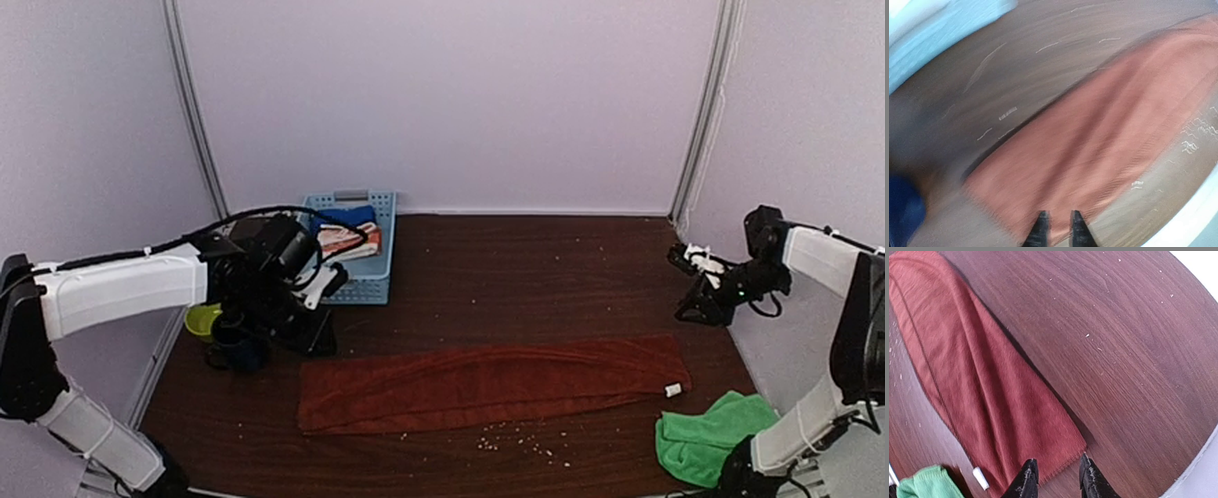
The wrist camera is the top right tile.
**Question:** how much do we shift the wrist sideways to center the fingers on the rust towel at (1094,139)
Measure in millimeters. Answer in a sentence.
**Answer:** Seen from the wrist camera, the rust towel at (1094,139) is offset from the fingertips by 41 mm right.

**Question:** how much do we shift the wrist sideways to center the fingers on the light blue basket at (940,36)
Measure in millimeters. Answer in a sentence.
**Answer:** Seen from the wrist camera, the light blue basket at (940,36) is offset from the fingertips by 126 mm left.

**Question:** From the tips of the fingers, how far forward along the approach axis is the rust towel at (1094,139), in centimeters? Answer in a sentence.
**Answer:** The rust towel at (1094,139) lies ahead of the gripper tips, along the gripper axis, by 11.3 cm.

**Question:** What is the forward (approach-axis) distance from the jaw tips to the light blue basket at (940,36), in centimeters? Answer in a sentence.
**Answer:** Depth-wise, along the approach, the light blue basket at (940,36) lies in front of the fingers by 10.0 cm.

